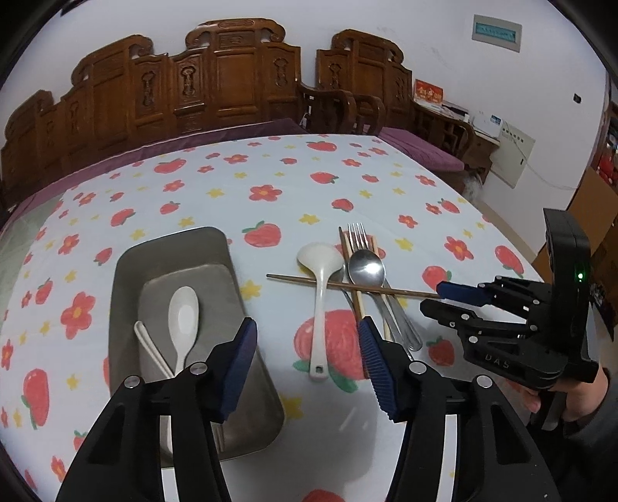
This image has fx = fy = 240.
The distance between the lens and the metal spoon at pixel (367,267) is 0.252 m.
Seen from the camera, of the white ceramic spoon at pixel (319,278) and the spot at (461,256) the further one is the spot at (461,256).
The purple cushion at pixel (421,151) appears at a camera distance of 0.949 m.
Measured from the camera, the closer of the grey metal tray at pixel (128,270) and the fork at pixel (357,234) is the grey metal tray.
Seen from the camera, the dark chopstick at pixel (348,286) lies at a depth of 0.253 m.
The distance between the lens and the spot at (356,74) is 1.073 m.
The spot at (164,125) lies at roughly 0.883 m from the camera.
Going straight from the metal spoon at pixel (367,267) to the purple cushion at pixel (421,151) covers 0.998 m.
